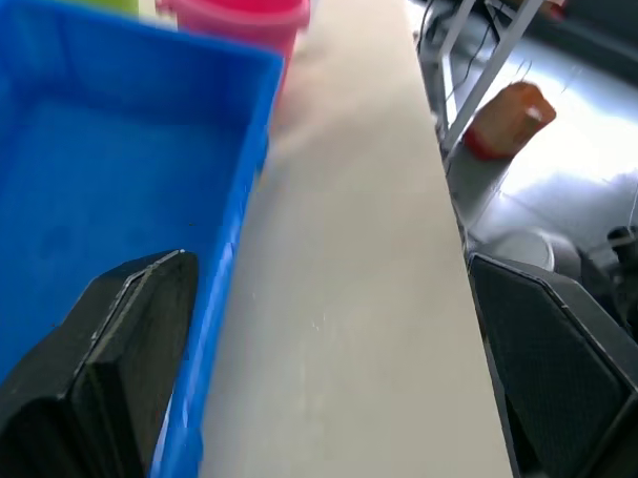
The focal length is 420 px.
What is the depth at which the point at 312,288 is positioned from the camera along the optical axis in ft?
0.850

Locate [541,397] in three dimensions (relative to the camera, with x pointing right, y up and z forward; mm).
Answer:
(39, -28, 71)

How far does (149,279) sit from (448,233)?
27.8 cm

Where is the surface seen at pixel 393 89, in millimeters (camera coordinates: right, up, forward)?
(78, 156, 432)

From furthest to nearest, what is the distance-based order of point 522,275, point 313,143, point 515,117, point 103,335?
point 515,117
point 313,143
point 522,275
point 103,335

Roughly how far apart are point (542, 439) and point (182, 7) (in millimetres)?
310

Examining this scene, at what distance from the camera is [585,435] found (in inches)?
2.44

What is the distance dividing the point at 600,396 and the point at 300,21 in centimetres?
31.2

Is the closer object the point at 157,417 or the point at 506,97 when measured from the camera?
the point at 157,417

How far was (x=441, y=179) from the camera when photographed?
36.0 centimetres

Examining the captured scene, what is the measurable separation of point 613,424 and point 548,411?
0.042 feet

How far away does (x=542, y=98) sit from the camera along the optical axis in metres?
1.252

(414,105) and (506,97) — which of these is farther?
(506,97)

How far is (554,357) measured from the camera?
6.8 centimetres

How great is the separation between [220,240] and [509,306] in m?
0.138

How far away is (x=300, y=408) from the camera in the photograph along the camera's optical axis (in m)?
0.216

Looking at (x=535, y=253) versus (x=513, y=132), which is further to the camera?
(x=513, y=132)

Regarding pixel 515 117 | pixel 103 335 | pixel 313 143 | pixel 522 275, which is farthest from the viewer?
pixel 515 117

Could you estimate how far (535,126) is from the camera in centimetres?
123.7

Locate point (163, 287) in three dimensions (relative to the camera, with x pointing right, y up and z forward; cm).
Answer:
(-2.9, -0.9, 7.6)

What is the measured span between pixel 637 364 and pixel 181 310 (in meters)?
0.081

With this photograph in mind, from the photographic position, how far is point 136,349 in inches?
2.48

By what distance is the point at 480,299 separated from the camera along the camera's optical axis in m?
0.099
